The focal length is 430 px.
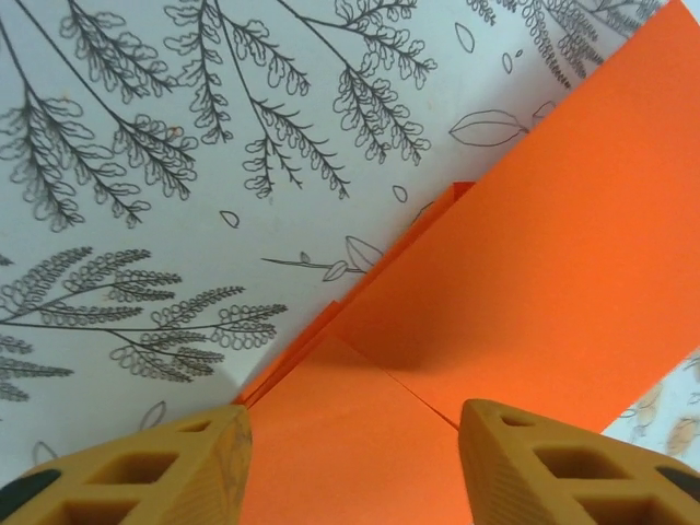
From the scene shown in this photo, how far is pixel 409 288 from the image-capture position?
0.326ft

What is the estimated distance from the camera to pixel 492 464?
0.074 m

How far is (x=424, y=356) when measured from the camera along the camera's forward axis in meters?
0.104

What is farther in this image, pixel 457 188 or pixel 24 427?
pixel 457 188

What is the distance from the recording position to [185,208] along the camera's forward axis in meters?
0.080

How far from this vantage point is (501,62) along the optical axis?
0.100m

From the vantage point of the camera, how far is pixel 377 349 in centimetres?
10.1

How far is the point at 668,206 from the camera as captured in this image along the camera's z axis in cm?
10.8

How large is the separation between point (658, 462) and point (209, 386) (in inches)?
3.15

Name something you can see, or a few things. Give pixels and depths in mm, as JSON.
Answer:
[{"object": "folded bright orange paper sheet", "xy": [547, 252], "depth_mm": 105}]

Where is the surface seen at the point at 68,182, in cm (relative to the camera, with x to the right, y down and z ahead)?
(-4.7, -1.4, 7.2)

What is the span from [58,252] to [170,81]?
0.115 feet

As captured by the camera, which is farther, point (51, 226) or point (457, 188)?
point (457, 188)

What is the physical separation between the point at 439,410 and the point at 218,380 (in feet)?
0.181

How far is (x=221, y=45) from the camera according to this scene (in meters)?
0.076

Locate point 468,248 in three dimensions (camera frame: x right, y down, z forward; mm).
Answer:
(29, -3, 101)

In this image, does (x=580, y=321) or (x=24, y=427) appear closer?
(x=24, y=427)

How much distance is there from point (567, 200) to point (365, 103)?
54mm
